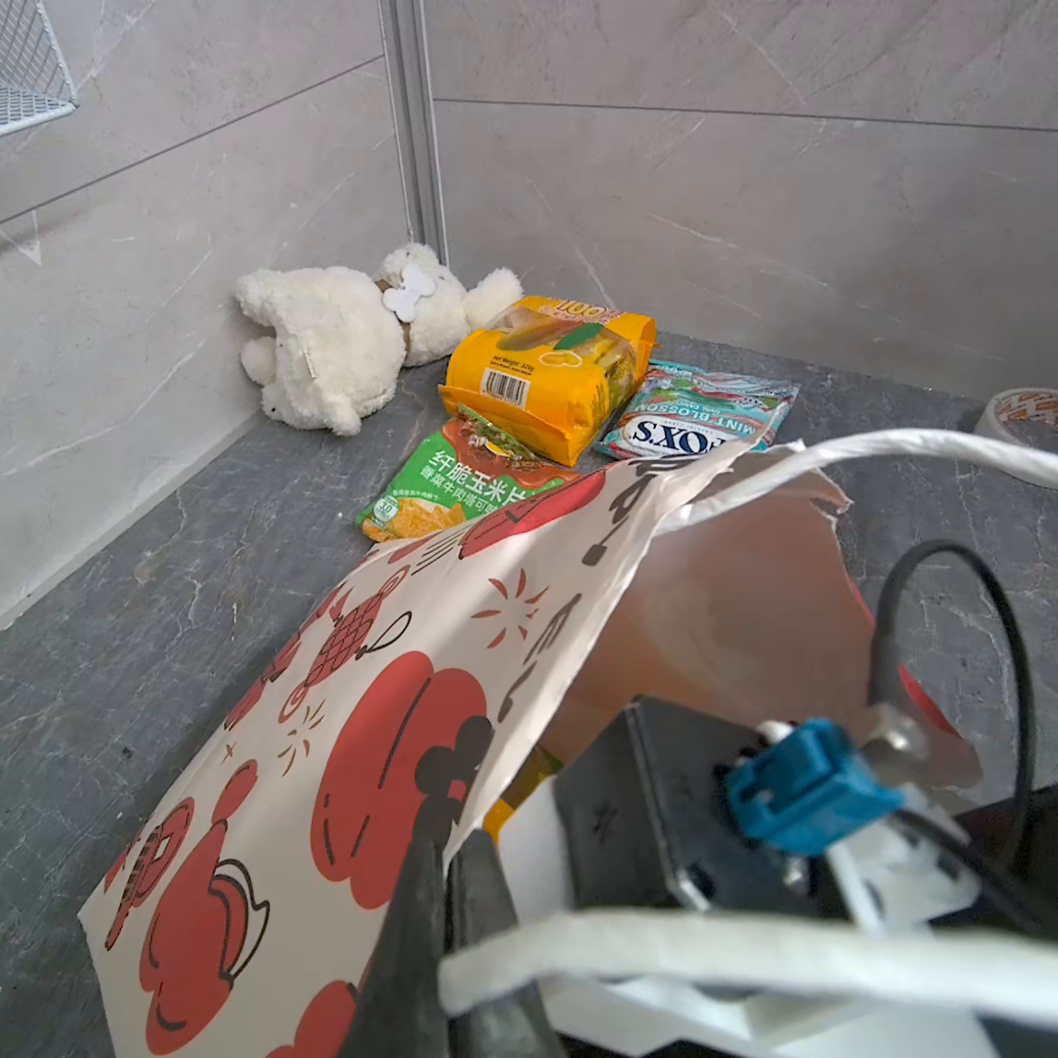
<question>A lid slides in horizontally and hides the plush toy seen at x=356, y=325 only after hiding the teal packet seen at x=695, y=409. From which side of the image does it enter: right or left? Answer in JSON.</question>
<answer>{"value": "right"}</answer>
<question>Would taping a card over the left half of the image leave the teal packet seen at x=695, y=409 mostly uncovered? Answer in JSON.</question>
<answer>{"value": "yes"}</answer>
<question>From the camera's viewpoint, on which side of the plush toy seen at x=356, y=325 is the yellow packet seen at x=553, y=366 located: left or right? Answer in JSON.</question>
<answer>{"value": "right"}</answer>
